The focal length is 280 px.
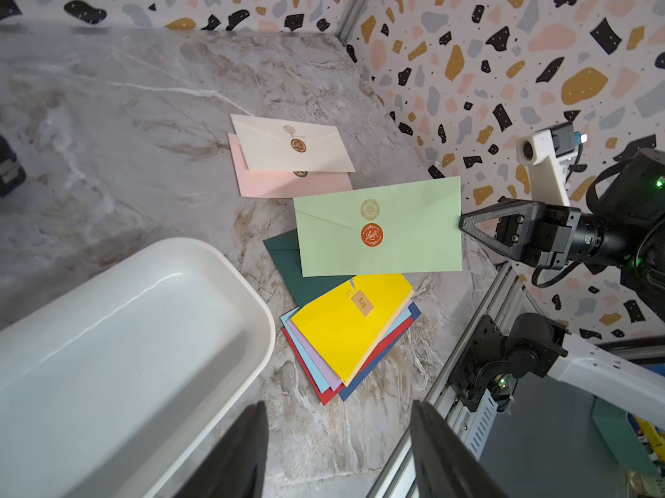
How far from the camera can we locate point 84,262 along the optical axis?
1.007ft

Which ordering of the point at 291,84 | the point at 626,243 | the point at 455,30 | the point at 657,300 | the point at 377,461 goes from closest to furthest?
the point at 657,300, the point at 626,243, the point at 377,461, the point at 291,84, the point at 455,30

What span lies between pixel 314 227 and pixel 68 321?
0.807 ft

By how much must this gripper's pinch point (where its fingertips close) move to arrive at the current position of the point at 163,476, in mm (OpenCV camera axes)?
(-138, 117, 128)

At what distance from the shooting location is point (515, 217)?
31.9 cm

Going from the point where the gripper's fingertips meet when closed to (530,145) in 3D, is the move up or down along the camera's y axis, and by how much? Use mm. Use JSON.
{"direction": "up", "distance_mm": 163}

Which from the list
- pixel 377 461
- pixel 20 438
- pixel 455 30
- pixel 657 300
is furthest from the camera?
pixel 455 30

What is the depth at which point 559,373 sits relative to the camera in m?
0.411

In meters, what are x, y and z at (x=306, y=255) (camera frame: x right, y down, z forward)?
(-0.032, 0.009, 0.352)

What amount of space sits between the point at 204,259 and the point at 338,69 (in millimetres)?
588

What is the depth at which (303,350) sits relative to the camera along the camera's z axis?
1.238ft

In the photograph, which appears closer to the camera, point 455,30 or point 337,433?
point 337,433

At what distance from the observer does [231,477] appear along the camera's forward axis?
0.065 m

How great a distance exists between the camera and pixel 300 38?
0.668 metres

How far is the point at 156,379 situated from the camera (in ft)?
0.966

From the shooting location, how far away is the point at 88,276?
304 mm

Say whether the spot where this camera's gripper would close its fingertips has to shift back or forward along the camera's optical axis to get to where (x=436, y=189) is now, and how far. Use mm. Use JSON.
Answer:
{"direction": "forward", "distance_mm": 228}

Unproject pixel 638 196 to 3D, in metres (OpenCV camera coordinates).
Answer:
(0.319, -0.051, 0.284)

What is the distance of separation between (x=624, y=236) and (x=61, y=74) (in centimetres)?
71.2

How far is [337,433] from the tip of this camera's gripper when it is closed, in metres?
0.322

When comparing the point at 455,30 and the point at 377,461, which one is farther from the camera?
the point at 455,30

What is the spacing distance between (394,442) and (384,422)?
2.9 cm

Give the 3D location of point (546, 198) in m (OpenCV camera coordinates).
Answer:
(0.251, -0.055, 0.323)

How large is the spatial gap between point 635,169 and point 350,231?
30.5cm

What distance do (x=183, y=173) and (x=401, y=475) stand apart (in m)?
0.501

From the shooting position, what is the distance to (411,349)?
475 mm

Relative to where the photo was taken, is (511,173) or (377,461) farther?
(511,173)
